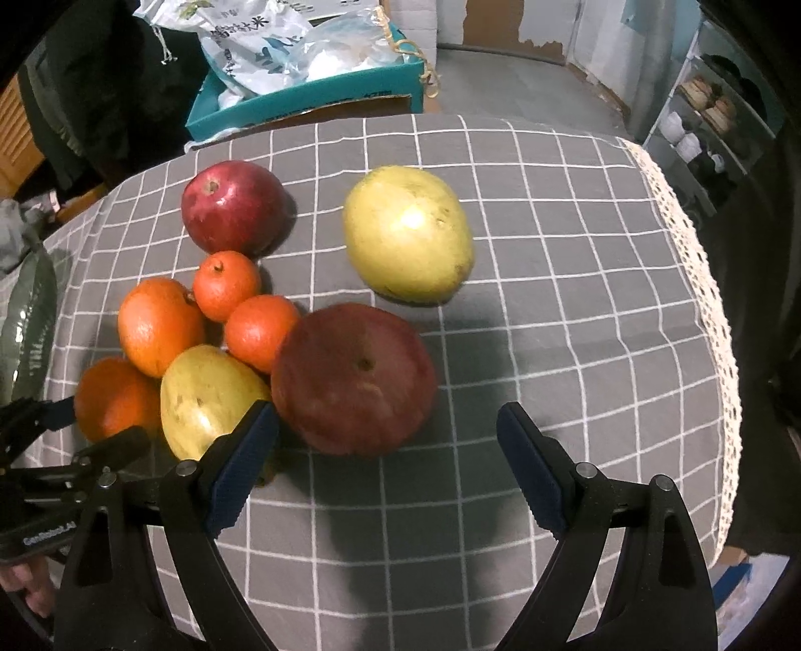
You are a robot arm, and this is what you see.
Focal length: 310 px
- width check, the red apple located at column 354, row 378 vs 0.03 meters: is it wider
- Yes
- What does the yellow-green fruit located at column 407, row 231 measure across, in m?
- Best guess: 0.065 meters.
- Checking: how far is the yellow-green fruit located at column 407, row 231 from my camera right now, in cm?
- Depth: 14.1 centimeters.
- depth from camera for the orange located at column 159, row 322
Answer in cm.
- 13.7 centimeters from the camera.
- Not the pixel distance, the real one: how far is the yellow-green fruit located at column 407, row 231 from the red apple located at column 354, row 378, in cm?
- The distance is about 7.2 centimeters.
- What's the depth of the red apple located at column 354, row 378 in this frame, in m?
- The red apple located at column 354, row 378 sits about 0.117 meters away.
